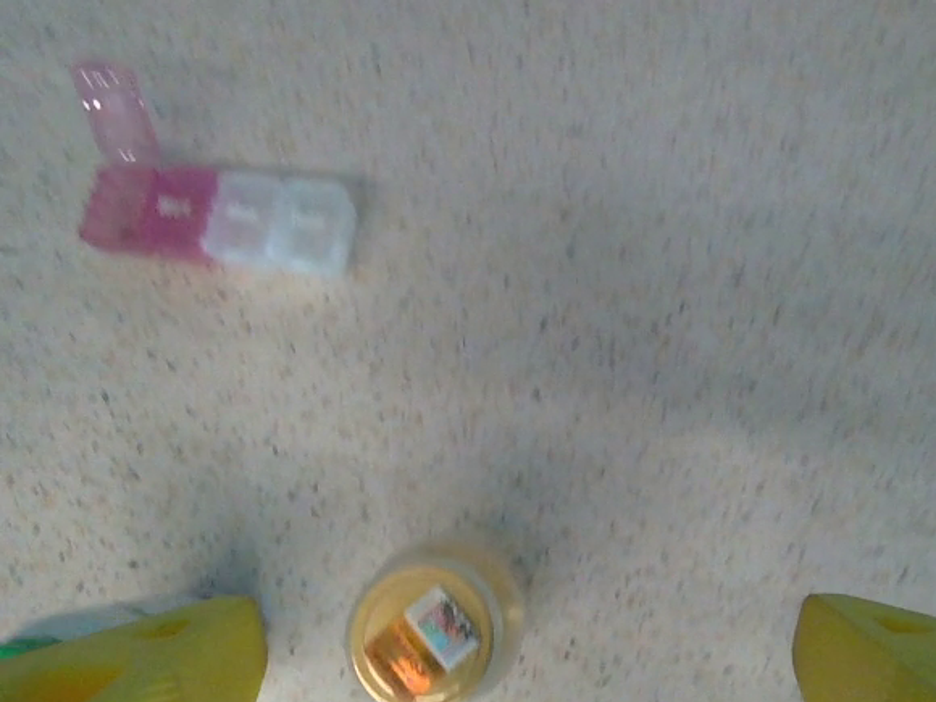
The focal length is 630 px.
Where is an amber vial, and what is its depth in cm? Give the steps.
Pixel: (436, 628)
Edge pixels: (401, 554), (469, 697)
Size in the image = √((469 − 401)² + (697 − 554)²) = 158 px
Real size ≈ 4.0 cm
Depth = focal length × real size ÷ size in the image = 630 × 4.0 ÷ 158 = 15.9 cm
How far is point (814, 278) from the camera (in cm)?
27.7
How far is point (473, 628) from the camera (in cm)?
16.1
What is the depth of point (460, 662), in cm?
15.8
